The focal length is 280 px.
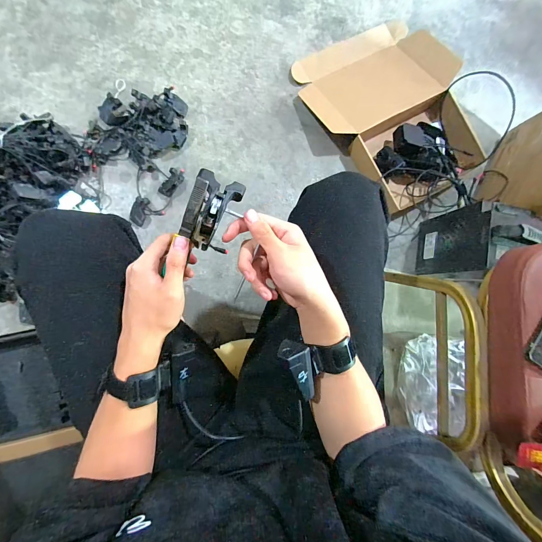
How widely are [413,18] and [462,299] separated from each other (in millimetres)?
908

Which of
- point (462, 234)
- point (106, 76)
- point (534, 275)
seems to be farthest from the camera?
point (106, 76)

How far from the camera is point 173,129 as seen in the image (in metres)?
0.814

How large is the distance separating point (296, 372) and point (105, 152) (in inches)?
33.85

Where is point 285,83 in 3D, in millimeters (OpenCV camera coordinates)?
(43, -573, 853)

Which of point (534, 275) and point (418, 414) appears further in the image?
point (418, 414)

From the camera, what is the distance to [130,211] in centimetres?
85.2

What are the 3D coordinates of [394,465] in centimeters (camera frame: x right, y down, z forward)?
(12.8, 20.1, 28.9)

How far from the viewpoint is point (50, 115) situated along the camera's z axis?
781 mm

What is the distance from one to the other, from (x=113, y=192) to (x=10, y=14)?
528mm

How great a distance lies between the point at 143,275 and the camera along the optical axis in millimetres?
303

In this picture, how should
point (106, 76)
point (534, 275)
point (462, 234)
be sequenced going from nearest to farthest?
point (534, 275) → point (462, 234) → point (106, 76)

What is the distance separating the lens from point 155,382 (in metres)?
0.323

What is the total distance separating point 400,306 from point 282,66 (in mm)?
847

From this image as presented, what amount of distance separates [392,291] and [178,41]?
3.250 ft

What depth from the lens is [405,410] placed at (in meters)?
0.828

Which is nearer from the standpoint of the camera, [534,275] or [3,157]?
[534,275]

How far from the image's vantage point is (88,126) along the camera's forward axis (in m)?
0.817

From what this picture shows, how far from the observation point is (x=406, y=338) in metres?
0.888

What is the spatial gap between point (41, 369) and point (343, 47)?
131.2cm

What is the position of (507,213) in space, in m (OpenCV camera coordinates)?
(0.556, -0.135, 0.656)

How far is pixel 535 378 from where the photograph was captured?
1.278 feet

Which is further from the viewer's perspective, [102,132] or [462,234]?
[102,132]
